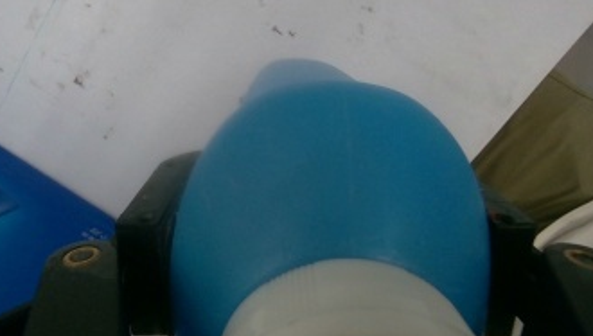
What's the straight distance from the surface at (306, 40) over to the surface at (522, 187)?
27.3 cm

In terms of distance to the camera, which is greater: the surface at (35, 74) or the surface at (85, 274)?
The surface at (35, 74)

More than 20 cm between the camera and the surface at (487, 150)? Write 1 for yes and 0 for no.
1

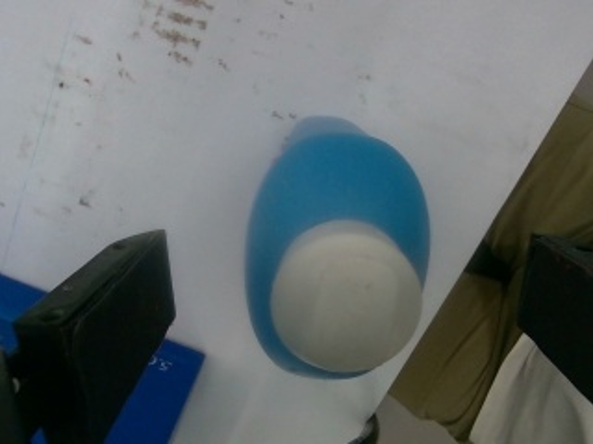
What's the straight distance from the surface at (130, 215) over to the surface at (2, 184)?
8.7 cm

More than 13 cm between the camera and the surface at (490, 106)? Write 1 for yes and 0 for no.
1

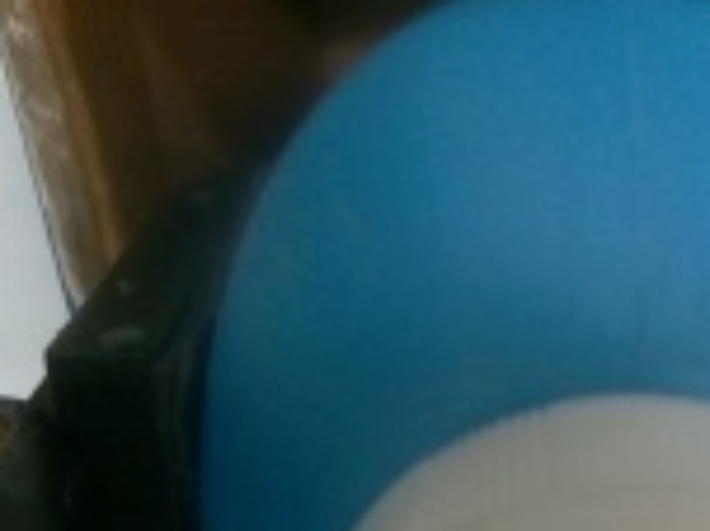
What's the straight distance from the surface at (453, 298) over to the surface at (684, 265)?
1.6 cm

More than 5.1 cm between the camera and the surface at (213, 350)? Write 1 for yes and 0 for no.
1

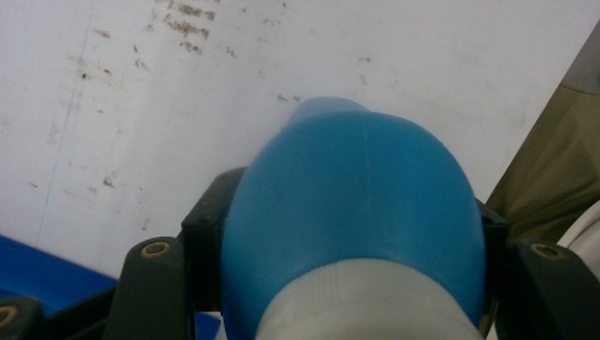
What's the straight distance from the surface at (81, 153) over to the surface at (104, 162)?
1.7 cm

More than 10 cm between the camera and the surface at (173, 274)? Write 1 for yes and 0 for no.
0

